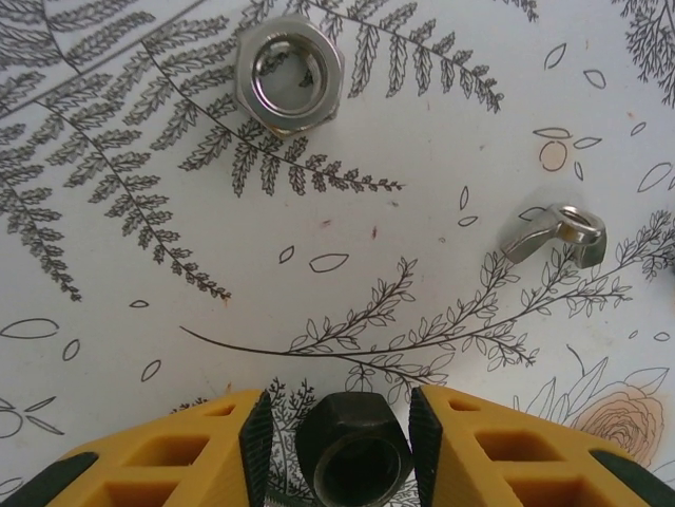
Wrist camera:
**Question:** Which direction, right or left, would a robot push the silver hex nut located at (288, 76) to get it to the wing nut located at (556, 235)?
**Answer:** right

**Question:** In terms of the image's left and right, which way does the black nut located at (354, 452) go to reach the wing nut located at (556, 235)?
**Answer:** right

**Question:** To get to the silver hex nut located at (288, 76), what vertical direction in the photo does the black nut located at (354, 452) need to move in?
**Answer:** up

